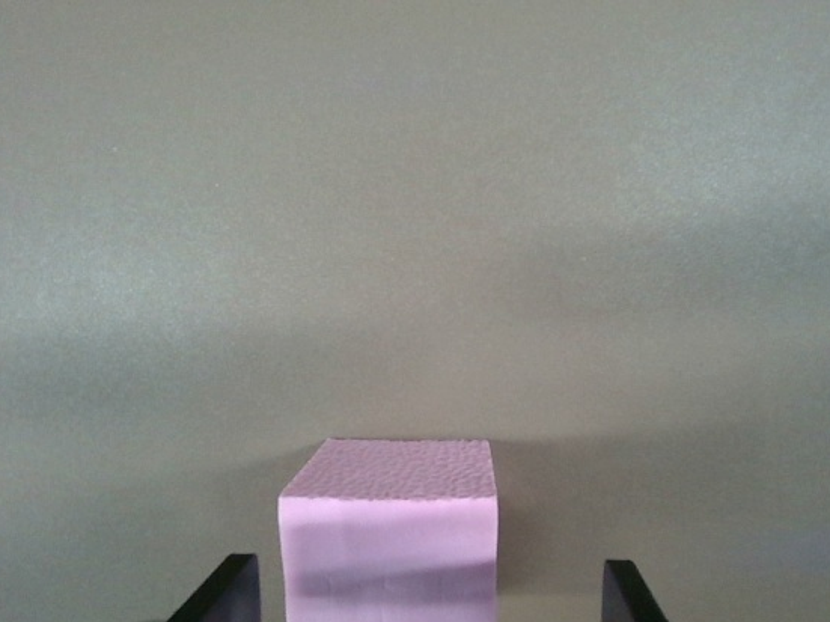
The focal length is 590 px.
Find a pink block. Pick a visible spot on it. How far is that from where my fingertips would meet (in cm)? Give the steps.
Where the fingertips would meet: at (432, 588), depth: about 16.4 cm
Pink block: at (392, 588), depth: about 15.8 cm
Forward = object depth - fingertip depth = 15.8 - 16.4 = -0.6 cm
Right of the fingertips: about -1.0 cm
Down from the fingertips: about -0.3 cm
Distance = sqrt(forward^2 + right^2 + down^2) = sqrt((-0.6)^2 + (-1.0)^2 + (-0.3)^2) = 1.2 cm
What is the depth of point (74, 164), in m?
0.20
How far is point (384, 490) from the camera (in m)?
0.16
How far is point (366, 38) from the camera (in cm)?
19.0
